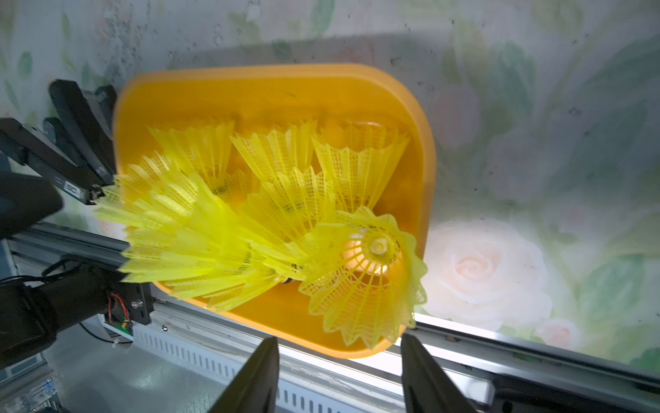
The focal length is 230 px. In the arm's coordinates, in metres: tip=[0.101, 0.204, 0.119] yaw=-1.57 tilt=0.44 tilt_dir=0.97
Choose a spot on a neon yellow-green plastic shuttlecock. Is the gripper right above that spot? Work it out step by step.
Neon yellow-green plastic shuttlecock: pixel (363, 270)
Going straight down, the gripper lands at: (370, 271)
Gap right in the image ≈ -0.005 m
Gap up in the image ≈ 0.001 m
Image right, in the arm's axes = (cos(yaw), sin(yaw)) = (cos(-1.57), sin(-1.57)) = (0.001, -1.000)
Image up, in the arm's axes = (-sin(yaw), cos(yaw)) = (1.000, 0.001)
Move = gap right · image right + gap up · image up = -0.005 · (0.001, -1.000) + 0.001 · (1.000, 0.001) = (0.001, 0.005) m
Target = tip + move = (0.101, 0.204) + (0.001, 0.005) = (0.102, 0.209) m
Distance to move = √(0.001² + 0.005²) = 0.005 m
Lined up (within 0.02 m)? 0.005 < 0.02, so yes
